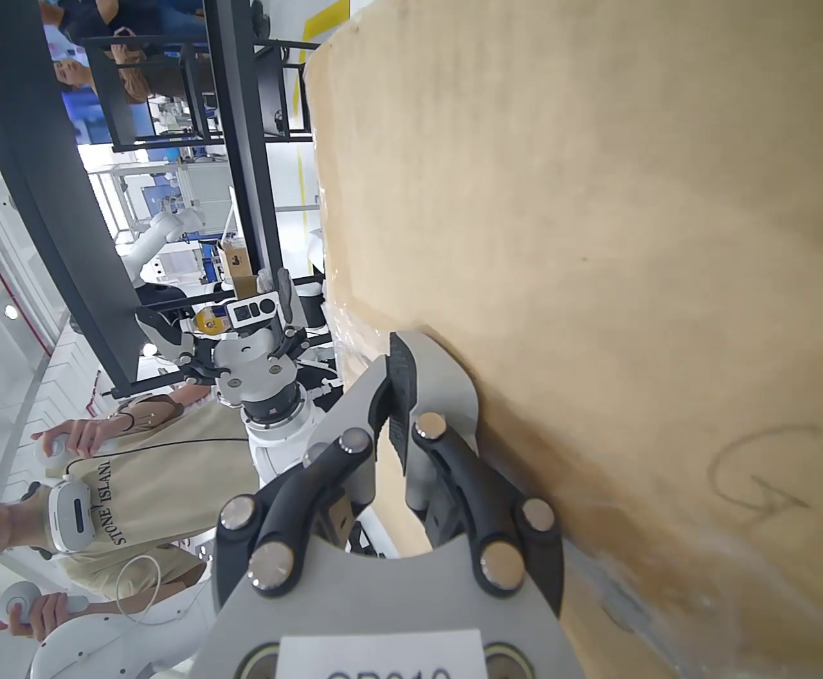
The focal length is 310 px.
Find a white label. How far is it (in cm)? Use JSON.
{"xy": [427, 654], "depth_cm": 4.6}
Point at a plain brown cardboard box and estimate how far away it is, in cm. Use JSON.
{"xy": [587, 194], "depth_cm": 5.4}
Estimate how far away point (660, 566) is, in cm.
6.4
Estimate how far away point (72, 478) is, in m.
0.759
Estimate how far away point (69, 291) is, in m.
0.453
